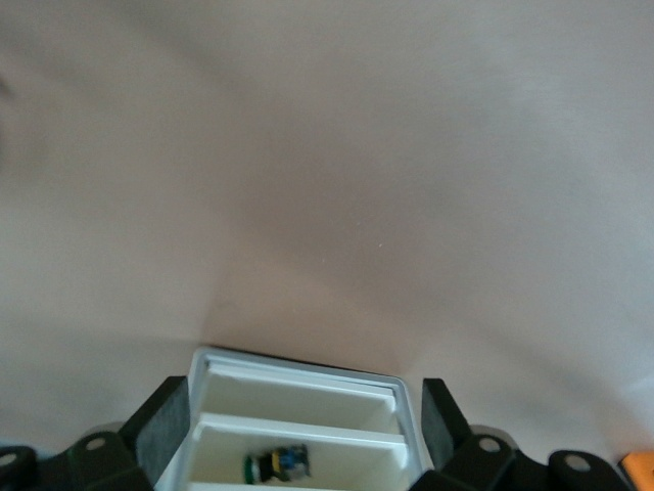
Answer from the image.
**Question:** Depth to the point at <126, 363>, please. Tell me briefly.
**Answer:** 50.1 cm.

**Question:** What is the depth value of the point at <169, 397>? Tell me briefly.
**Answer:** Around 13.4 cm.

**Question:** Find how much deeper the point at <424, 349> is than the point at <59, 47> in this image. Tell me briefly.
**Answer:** The point at <424, 349> sits 25.1 cm further back.

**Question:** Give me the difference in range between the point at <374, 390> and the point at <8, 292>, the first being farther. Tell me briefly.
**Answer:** The point at <374, 390> sits 12.8 cm further back.

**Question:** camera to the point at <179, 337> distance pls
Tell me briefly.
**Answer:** It's roughly 47.0 cm from the lens.

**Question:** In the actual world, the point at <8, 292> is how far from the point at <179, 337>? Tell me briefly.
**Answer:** Straight line: 17.6 cm.

